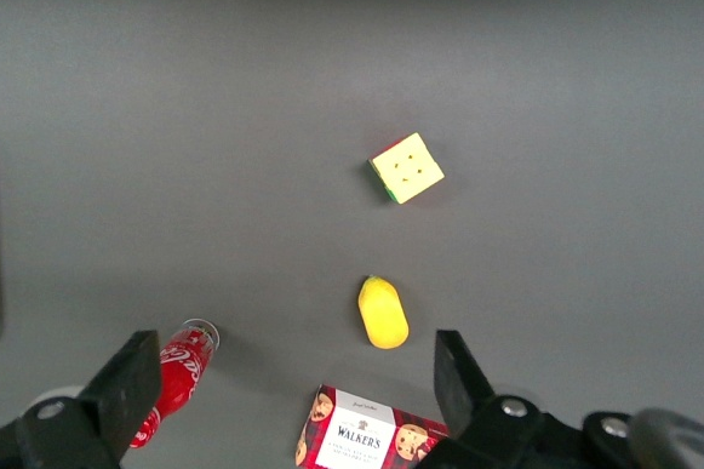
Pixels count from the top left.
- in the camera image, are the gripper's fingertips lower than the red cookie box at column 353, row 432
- no
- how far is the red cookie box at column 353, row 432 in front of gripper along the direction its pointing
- 0.344 m
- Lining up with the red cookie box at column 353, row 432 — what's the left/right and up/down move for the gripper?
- right by 0.044 m / down by 0.284 m
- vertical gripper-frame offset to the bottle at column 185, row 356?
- down by 0.168 m
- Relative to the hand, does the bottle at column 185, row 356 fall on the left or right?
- left
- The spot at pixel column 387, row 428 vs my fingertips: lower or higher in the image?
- lower
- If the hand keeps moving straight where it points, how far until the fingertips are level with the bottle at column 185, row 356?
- 0.299 m
